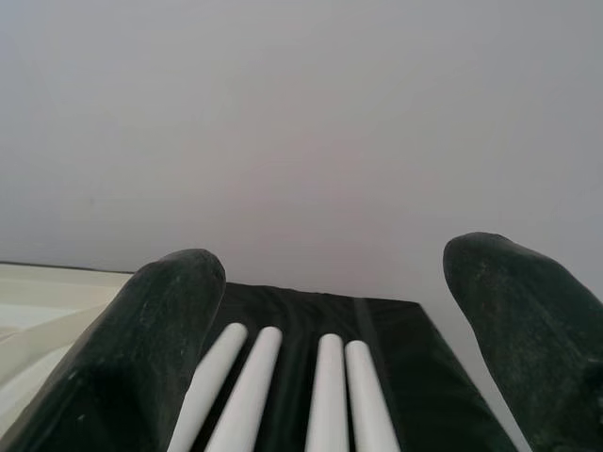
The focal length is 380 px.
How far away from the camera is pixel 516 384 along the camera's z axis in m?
0.073

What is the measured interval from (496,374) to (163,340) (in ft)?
0.223

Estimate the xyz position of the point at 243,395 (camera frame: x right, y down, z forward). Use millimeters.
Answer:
(-54, 164, 352)

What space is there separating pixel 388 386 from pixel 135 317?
42.5cm

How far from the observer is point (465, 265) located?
9.2 centimetres

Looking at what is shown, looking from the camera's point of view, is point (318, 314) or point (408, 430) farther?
point (318, 314)

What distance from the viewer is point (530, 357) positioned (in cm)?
6.7

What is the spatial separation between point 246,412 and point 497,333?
300 mm

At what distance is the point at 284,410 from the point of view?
1.202 ft

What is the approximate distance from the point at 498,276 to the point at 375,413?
0.312m

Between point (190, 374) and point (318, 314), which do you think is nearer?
point (190, 374)

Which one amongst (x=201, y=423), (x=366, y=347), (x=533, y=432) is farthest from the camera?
(x=366, y=347)

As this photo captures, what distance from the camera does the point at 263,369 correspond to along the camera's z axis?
0.398m

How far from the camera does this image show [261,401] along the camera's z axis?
35.0cm

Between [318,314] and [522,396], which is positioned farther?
[318,314]

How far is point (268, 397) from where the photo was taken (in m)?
0.373

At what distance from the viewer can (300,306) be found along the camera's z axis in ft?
1.914

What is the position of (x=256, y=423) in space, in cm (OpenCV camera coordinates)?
(-3.8, 17.4, 32.4)

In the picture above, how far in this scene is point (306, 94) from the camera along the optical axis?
54.5 cm

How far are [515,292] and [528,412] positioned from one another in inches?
0.89

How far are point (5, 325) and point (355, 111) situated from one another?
536 millimetres

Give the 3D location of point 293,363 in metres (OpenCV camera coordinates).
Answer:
(-0.009, 0.170, 0.451)

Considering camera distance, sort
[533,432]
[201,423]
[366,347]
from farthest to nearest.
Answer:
1. [366,347]
2. [201,423]
3. [533,432]
